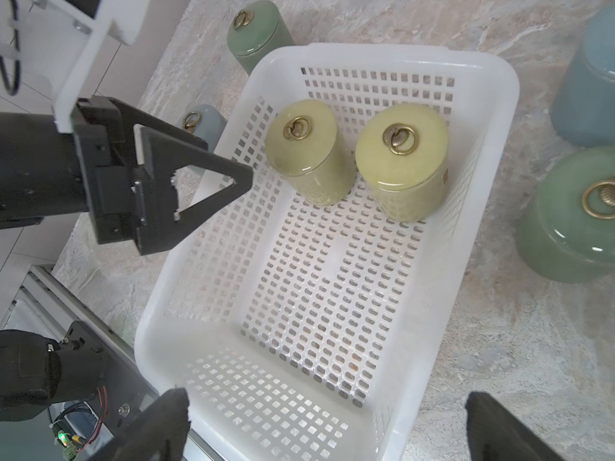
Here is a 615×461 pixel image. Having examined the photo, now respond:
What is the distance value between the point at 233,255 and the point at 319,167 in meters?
0.155

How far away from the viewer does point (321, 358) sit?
32.6 cm

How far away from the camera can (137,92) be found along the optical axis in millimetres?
709

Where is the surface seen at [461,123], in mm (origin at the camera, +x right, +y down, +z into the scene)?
(147, -95, 267)

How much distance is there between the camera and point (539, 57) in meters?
0.312

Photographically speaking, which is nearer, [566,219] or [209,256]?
[566,219]

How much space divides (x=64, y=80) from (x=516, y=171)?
374 millimetres

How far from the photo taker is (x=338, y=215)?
1.221 ft

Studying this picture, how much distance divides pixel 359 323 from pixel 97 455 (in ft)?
0.903

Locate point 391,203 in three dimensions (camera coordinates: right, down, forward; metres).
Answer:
(0.082, -0.024, 0.276)

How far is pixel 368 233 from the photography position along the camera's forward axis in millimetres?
344

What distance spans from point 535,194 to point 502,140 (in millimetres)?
49

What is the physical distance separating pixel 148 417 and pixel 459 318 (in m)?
0.280

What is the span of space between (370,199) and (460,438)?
245 mm

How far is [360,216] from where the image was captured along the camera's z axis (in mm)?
351

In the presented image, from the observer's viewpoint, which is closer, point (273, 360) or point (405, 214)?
point (405, 214)

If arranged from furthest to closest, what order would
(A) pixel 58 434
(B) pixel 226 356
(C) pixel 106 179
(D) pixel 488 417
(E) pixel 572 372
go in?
(A) pixel 58 434 > (B) pixel 226 356 > (E) pixel 572 372 > (C) pixel 106 179 > (D) pixel 488 417

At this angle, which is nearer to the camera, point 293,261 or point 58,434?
point 293,261

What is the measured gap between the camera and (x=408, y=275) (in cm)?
30.7

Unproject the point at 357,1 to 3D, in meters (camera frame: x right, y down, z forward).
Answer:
(0.081, -0.336, 0.457)

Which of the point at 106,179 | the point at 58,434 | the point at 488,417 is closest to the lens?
the point at 488,417

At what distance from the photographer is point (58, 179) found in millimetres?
180

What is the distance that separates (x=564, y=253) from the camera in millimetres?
195
